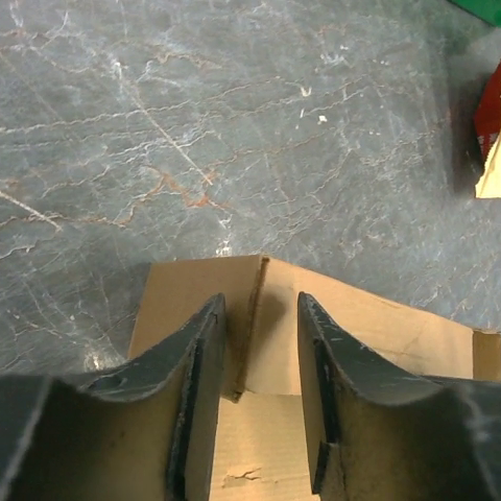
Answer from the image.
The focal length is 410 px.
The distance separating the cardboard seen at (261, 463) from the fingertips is 15.1 cm.
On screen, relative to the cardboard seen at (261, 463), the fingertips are higher.
